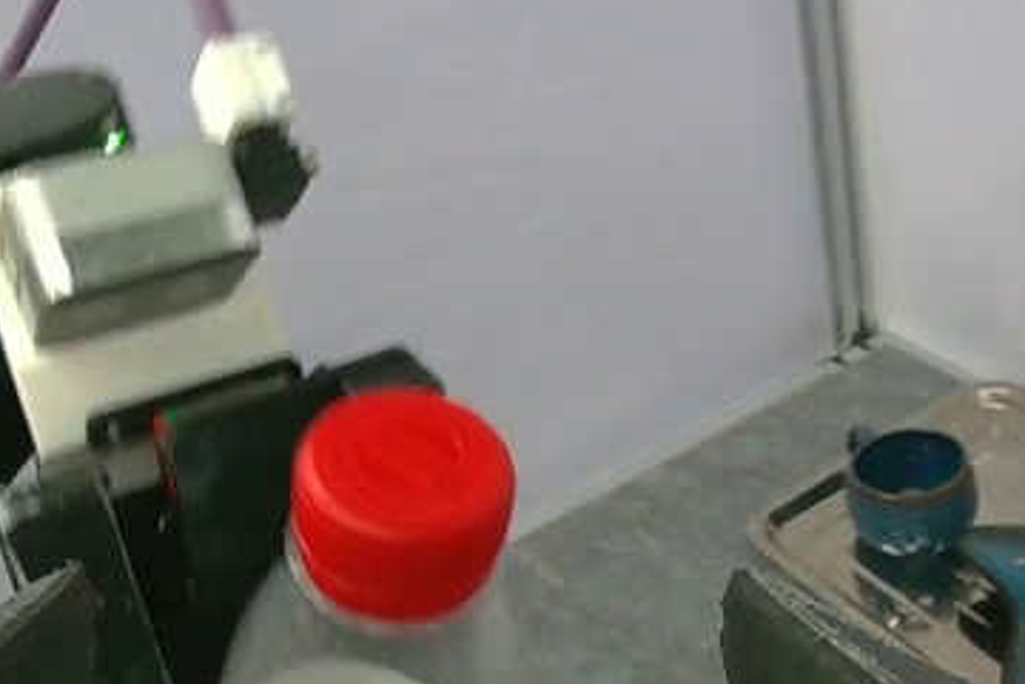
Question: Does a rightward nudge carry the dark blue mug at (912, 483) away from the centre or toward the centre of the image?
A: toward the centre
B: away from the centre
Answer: B

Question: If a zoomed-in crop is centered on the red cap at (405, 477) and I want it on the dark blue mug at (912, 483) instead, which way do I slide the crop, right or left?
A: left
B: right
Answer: B

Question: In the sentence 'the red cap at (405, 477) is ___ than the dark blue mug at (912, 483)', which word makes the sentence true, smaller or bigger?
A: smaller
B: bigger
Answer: A

